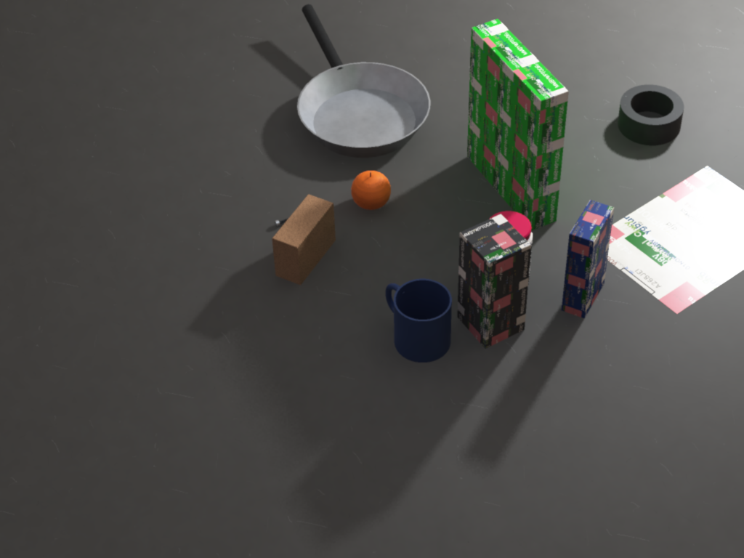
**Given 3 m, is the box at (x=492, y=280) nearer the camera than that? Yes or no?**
yes

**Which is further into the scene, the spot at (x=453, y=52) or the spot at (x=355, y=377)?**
the spot at (x=453, y=52)

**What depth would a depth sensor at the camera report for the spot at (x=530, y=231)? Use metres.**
2.30 m

